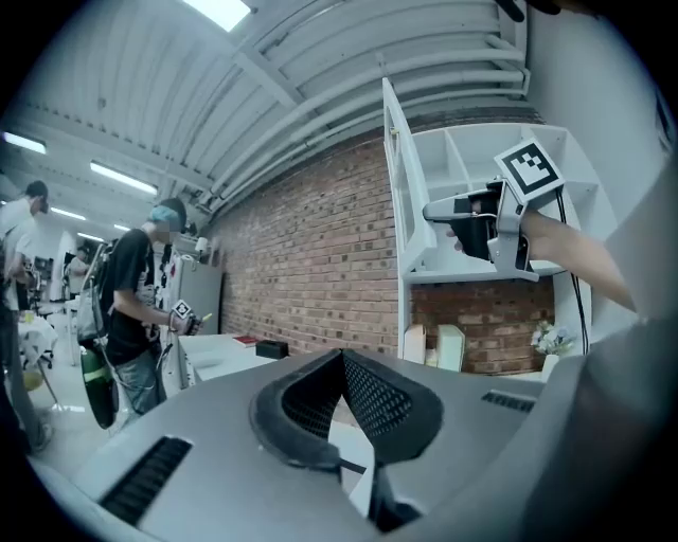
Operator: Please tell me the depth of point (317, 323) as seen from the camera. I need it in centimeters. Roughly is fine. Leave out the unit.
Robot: 102
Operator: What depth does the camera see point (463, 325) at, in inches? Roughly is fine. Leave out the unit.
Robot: 24
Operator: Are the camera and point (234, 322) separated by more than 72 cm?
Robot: Yep
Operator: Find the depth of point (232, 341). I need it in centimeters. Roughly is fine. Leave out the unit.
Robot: 120
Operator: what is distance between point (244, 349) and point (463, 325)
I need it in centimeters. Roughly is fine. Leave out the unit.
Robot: 145
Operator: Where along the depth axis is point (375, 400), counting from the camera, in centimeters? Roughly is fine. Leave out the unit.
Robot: 7
